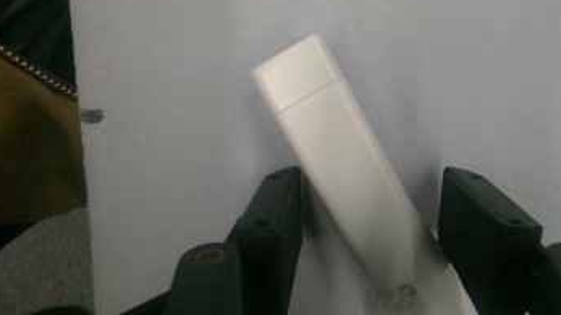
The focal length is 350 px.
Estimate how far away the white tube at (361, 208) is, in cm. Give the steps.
Actual size: about 1.8 cm
Edges: (335, 222), (401, 187)
Apparent size = sqrt((401 - 335)^2 + (222 - 187)^2) = 75 px
Depth = focal length * actual size / apparent size = 350 * 1.8 / 75 = 8.4 cm
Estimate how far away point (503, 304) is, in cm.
6.5
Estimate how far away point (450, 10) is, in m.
0.098
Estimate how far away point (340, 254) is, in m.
0.111
